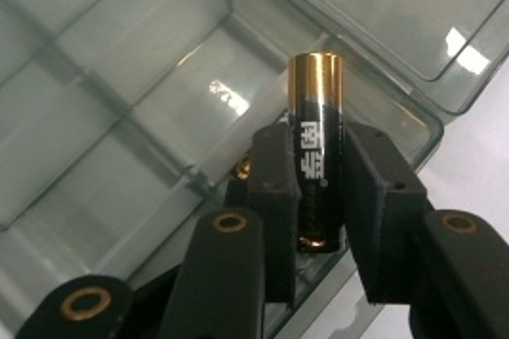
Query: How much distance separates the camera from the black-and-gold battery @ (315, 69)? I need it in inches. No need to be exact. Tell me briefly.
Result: Along the camera's viewing axis, the black-and-gold battery @ (315, 69) is 3 in out.
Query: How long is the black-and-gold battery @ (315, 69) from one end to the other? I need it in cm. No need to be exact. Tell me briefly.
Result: The real-world length of the black-and-gold battery @ (315, 69) comes to approximately 4 cm.
